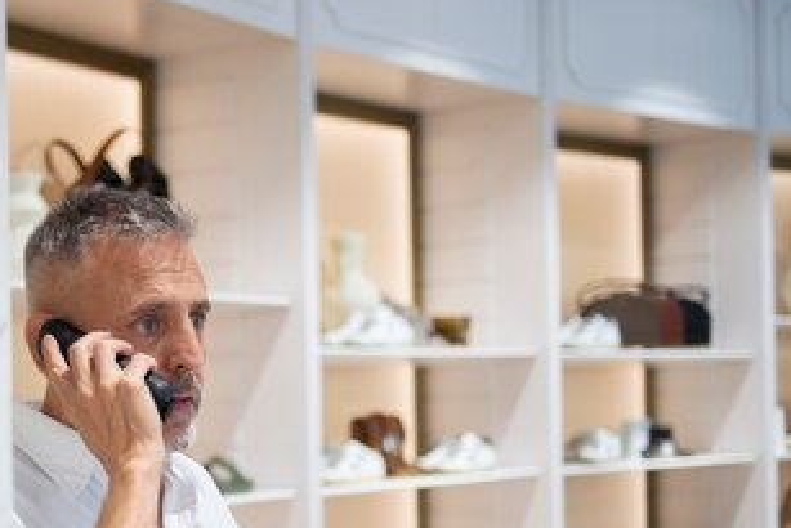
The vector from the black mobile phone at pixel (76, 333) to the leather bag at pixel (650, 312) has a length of 7 feet.
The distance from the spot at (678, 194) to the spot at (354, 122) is 3 feet.
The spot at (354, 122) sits 13 feet from the camera.
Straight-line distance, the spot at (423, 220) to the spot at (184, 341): 6 feet.
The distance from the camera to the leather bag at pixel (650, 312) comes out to 14 feet.
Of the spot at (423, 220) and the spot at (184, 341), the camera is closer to the spot at (184, 341).
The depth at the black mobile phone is 7 feet.
